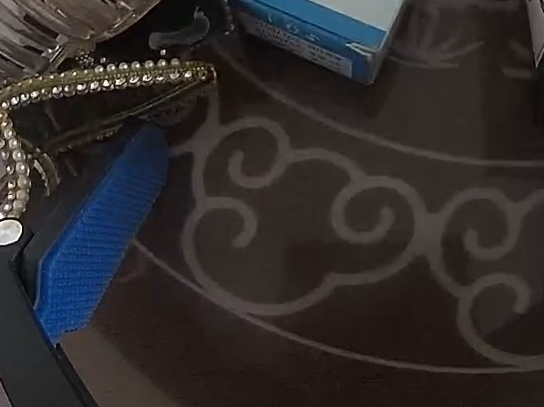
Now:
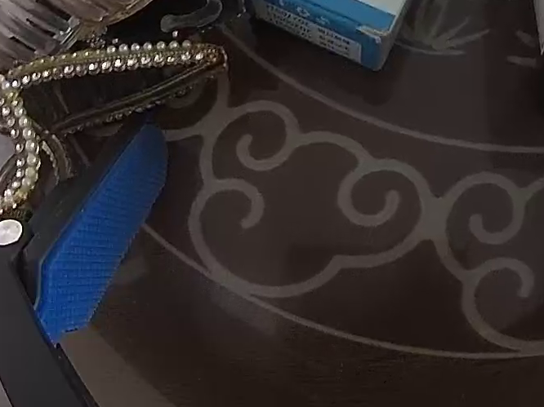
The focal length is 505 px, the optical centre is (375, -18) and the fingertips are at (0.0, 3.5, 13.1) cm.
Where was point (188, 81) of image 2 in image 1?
[178, 98]
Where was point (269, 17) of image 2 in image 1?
[258, 33]
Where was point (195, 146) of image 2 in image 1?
[187, 163]
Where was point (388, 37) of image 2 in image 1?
[379, 53]
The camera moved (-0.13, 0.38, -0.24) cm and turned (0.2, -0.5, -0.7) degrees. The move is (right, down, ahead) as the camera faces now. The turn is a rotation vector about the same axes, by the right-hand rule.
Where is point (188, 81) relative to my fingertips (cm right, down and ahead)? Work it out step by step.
Match in image 1: (178, 98)
Lens distortion: too large to triangulate
Depth by eye ≈ 11.4 cm
Right of the camera ≈ -4.5 cm
Down from the camera ≈ 2.4 cm
Offset = (right, down, depth) - fingertips = (-4.5, 2.4, 11.4) - (0.0, 3.5, 13.1) = (-4.5, -1.1, -1.7) cm
Between the fingers? maybe
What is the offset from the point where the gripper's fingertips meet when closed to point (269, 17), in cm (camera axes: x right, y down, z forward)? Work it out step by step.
Match in image 1: (258, 33)
Lens distortion: too large to triangulate
Depth by eye ≈ 12.3 cm
Right of the camera = (x - centre x) × depth / focal length = (269 - 375) × 12.3 / 505 = -2.6 cm
Down from the camera = (y - centre y) × depth / focal length = (17 - (-18)) × 12.3 / 505 = 0.9 cm
Offset = (right, down, depth) - fingertips = (-2.6, 0.9, 12.3) - (0.0, 3.5, 13.1) = (-2.6, -2.6, -0.8) cm
Between the fingers? no
